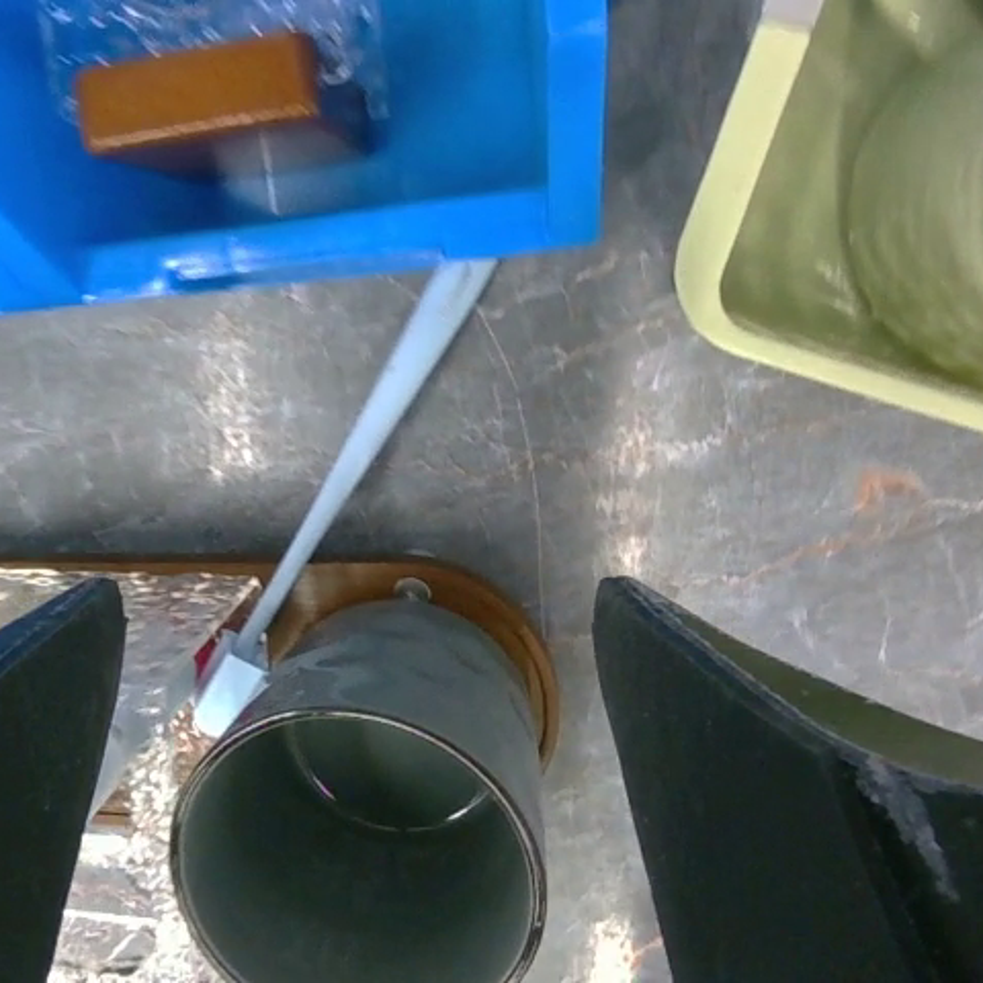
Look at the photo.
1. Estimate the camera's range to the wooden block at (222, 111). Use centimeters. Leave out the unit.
20.2
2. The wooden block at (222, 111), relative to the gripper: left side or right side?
left
